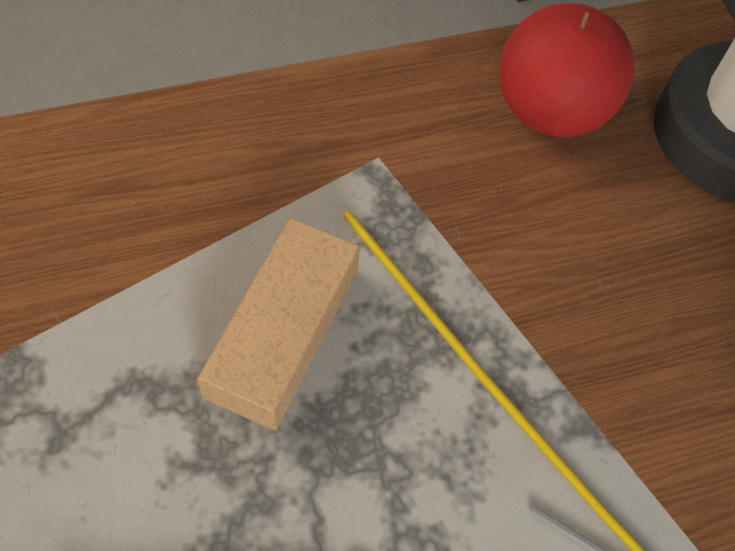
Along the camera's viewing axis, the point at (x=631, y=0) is 165.3 centimeters out.
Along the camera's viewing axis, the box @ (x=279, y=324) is 45.7 centimeters out.
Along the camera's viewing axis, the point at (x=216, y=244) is 51.2 centimeters out.
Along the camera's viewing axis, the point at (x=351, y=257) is 47.8 centimeters out.
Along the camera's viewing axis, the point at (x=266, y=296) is 46.4 centimeters out.
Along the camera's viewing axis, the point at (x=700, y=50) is 56.0 centimeters out.
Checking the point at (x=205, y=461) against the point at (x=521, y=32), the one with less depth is the point at (x=205, y=461).
